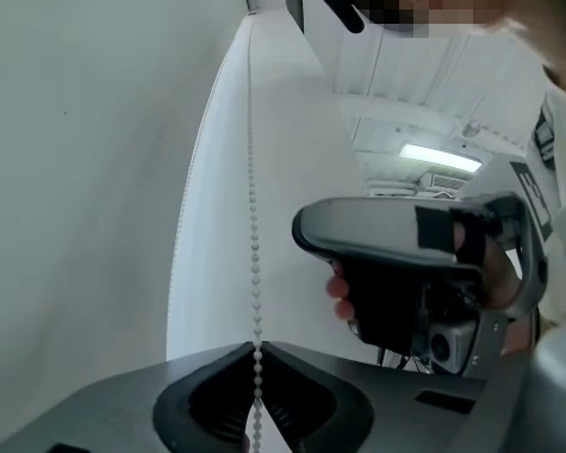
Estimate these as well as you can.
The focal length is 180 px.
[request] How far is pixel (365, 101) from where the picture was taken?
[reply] 134 cm
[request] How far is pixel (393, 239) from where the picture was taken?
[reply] 8 cm
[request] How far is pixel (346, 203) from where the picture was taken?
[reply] 8 cm
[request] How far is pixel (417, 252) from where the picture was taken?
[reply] 7 cm
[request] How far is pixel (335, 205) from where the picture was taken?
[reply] 9 cm
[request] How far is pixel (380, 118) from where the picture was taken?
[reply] 145 cm
